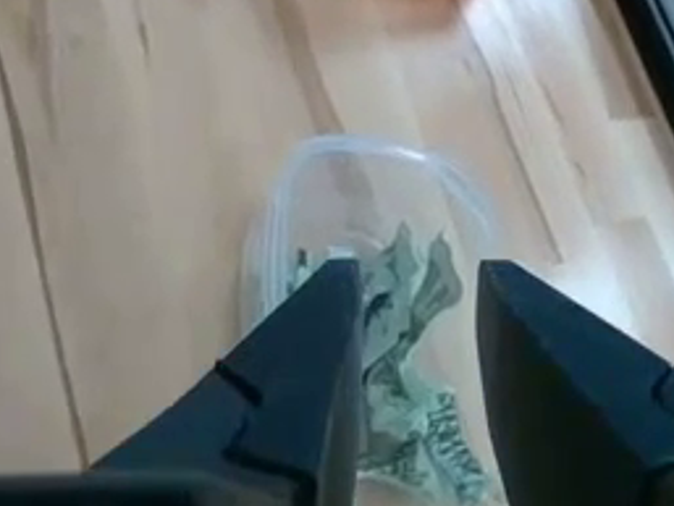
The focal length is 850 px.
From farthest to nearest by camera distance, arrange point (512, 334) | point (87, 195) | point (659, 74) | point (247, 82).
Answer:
point (659, 74), point (247, 82), point (87, 195), point (512, 334)

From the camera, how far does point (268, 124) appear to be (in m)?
0.339

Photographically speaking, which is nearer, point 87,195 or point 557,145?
point 87,195

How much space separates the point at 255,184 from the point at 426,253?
3.07 inches

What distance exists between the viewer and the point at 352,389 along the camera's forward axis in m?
0.081

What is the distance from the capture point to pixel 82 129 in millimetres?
299

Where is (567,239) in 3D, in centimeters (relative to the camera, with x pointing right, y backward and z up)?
(11.0, -40.5, 0.7)

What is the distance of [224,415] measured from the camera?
0.070m

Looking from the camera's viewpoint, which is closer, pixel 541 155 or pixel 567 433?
pixel 567 433

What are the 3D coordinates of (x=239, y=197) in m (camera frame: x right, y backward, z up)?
(-0.036, -0.321, 0.021)

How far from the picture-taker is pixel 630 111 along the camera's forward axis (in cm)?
46.6

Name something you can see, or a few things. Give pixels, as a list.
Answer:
- clear plastic tub (287, 205)

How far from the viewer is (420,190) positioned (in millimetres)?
369

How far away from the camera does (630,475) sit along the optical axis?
67mm

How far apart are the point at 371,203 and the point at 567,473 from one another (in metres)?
0.274

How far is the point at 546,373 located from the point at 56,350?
0.217 meters

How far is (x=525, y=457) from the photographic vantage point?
0.309ft

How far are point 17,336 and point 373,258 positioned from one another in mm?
137
